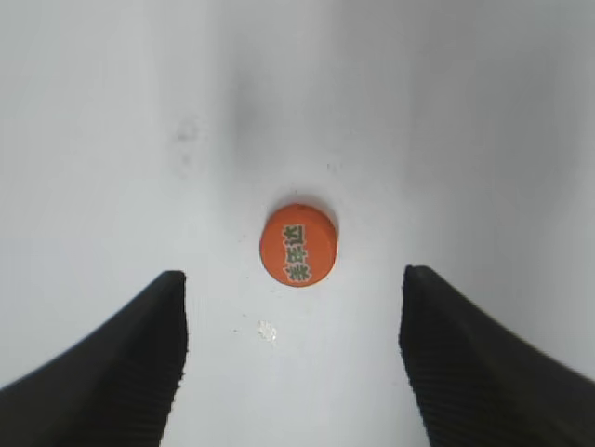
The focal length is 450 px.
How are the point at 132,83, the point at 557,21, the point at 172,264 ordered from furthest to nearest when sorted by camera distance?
the point at 172,264, the point at 132,83, the point at 557,21

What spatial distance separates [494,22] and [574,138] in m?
0.045

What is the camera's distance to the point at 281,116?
0.152 m

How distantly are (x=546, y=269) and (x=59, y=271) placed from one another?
184 mm

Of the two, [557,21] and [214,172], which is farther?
[214,172]

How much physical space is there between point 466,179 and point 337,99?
51 mm

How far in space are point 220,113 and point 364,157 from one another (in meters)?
0.051

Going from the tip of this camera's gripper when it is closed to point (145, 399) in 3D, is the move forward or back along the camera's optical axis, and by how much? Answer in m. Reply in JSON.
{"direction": "back", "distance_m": 0.030}

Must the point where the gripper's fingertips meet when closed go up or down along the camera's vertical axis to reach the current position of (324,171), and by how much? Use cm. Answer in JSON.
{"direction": "up", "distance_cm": 3.8}

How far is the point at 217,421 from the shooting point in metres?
0.202

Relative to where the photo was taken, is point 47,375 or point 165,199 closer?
point 47,375

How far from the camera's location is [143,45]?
0.149 meters

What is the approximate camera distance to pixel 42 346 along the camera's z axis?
0.655 ft

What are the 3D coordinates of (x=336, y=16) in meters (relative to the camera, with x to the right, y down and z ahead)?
(0.011, -0.058, 0.139)

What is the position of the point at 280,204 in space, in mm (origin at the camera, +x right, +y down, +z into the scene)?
(-7, -1, 163)

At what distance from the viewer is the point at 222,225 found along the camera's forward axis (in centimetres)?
16.9

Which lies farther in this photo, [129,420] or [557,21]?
[557,21]

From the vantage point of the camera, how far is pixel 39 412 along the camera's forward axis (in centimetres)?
6.3

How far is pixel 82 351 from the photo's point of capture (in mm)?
81

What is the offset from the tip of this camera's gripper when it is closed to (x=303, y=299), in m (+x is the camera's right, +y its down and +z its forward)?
(0.003, 0.010, 0.055)

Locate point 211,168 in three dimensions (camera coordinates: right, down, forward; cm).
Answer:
(-3.1, -1.4, 16.2)

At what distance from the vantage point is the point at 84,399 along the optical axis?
67mm

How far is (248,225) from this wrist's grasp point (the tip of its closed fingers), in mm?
54

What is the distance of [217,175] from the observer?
16.3 cm

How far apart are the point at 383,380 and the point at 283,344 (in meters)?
0.043

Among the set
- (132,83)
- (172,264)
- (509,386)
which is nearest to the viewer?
(509,386)

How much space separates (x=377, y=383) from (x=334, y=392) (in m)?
0.019
